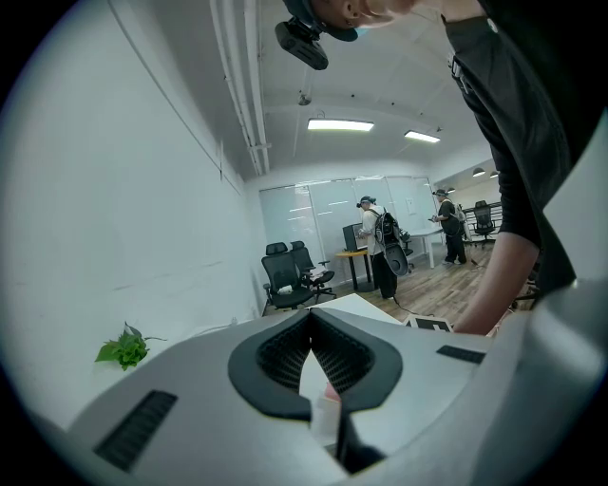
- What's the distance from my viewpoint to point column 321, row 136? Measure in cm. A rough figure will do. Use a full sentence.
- The distance between the lens and point column 321, row 136 is 296 cm.
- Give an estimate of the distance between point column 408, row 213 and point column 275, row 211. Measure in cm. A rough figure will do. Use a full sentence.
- The 3D distance between point column 408, row 213 and point column 275, row 211 comes to 363 cm.
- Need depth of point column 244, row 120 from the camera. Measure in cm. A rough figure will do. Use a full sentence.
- In this image, the depth of point column 244, row 120 is roughly 136 cm.
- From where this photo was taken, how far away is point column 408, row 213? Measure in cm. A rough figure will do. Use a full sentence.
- The distance between the lens and point column 408, row 213 is 354 cm.
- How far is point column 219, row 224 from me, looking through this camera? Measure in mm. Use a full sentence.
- The depth of point column 219, row 224 is 1332 mm.
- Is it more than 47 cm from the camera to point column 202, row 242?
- Yes.
